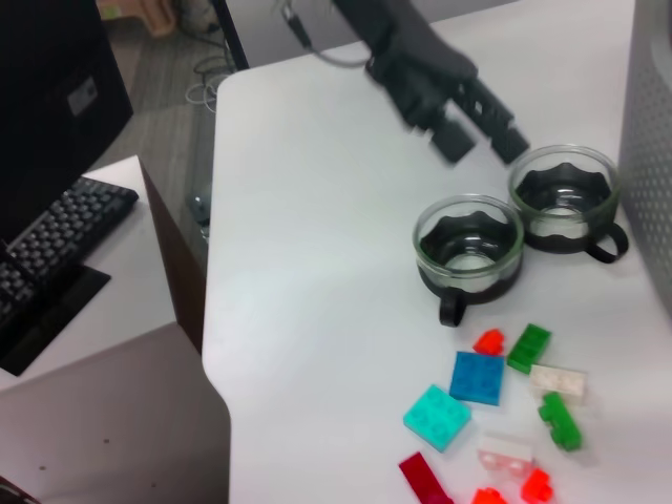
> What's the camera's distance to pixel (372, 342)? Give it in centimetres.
Around 45.4 cm.
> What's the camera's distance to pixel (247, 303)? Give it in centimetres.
Around 50.2 cm.
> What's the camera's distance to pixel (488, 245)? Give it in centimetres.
Around 47.1 cm.
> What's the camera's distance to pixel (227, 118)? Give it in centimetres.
Around 66.9 cm.
